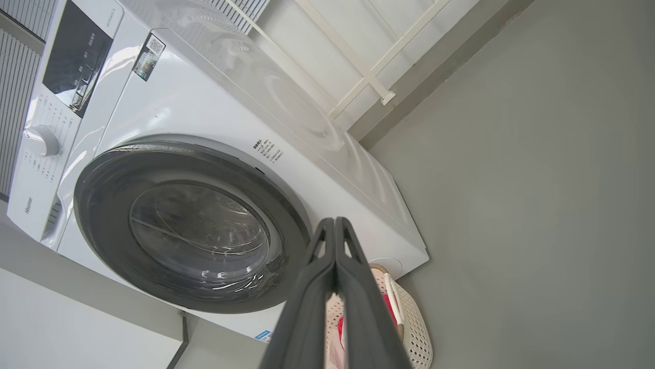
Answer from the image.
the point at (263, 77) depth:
55.5 centimetres
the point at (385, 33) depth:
114.9 centimetres
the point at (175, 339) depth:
160.0 centimetres
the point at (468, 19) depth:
114.8 centimetres
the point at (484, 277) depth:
48.2 centimetres
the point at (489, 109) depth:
76.6 centimetres
